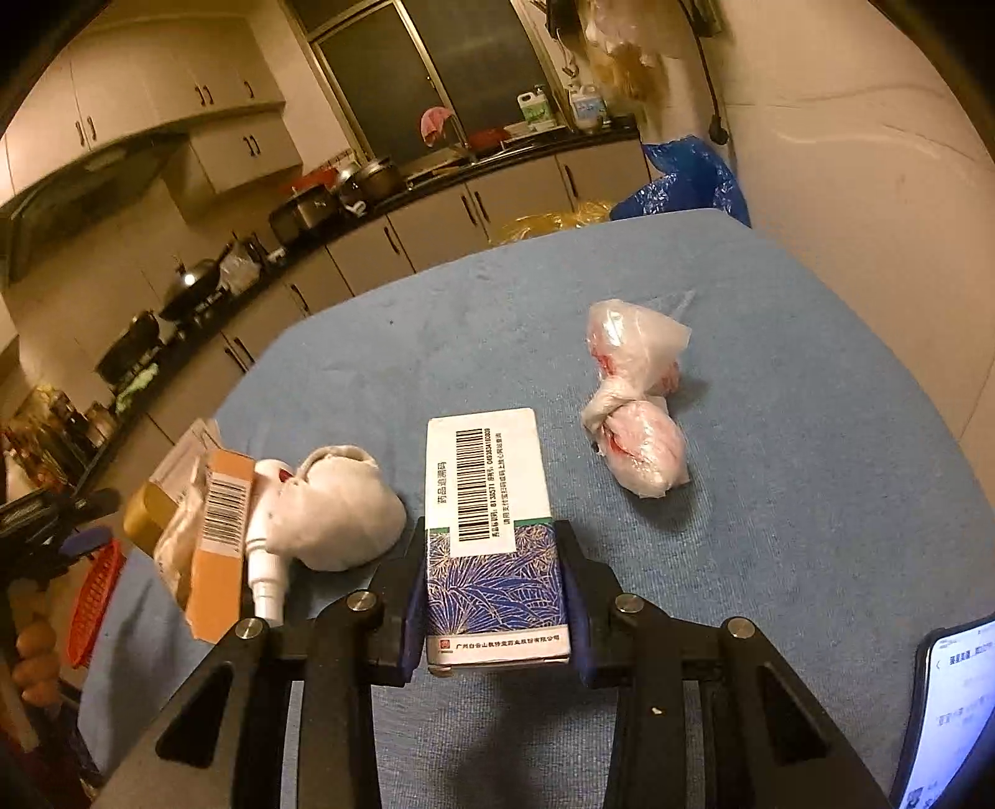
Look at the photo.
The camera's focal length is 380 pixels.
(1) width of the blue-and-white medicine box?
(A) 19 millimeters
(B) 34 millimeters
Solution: (B) 34 millimeters
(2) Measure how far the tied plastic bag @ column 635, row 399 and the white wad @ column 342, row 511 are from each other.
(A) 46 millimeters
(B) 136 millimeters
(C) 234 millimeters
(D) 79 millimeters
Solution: (B) 136 millimeters
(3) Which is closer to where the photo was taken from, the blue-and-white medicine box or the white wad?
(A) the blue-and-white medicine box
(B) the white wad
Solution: (A) the blue-and-white medicine box
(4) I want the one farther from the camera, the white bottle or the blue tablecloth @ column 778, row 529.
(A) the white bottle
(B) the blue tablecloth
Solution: (A) the white bottle
